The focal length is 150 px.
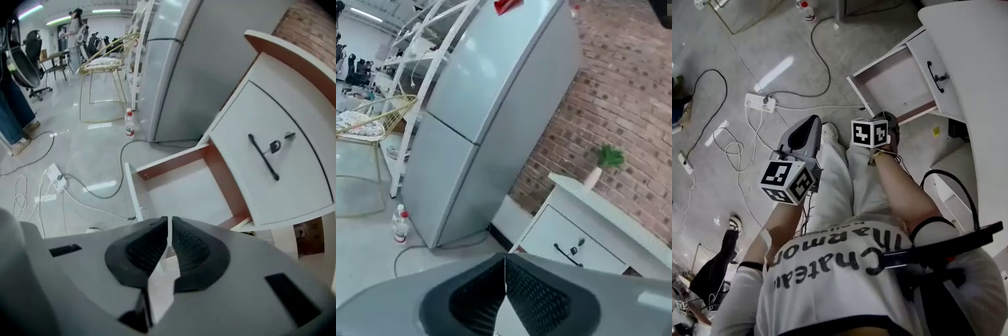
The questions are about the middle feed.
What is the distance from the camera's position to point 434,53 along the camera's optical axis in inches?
29.72

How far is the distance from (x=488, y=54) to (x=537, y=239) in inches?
30.13

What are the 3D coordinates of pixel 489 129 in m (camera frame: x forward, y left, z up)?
(0.599, 0.060, 0.156)

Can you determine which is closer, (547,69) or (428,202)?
(547,69)

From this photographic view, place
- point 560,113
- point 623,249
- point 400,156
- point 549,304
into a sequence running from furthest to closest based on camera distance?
point 560,113 > point 400,156 > point 623,249 > point 549,304

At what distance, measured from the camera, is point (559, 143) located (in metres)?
0.982

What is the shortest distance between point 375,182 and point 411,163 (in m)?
0.463

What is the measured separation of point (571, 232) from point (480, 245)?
2.564 ft

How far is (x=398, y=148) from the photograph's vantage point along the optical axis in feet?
3.722

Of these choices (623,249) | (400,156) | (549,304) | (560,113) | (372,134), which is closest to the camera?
(549,304)

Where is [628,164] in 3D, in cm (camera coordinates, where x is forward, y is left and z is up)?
(73.7, -73.2, 3.8)

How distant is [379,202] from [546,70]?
1.276 m

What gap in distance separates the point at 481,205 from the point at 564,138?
0.700 m

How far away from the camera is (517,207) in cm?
107.4

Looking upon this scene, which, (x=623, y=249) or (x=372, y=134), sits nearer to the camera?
(x=623, y=249)

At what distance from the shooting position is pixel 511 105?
0.616 meters

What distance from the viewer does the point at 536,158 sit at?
41.87 inches

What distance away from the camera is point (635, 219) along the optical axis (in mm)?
676

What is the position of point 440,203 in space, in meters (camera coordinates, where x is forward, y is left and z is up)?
(0.662, 0.304, -0.164)

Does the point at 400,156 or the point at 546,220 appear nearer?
the point at 546,220

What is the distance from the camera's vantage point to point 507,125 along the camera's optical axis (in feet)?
2.220

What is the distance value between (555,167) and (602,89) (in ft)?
2.056

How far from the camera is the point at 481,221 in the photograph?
101.8 cm
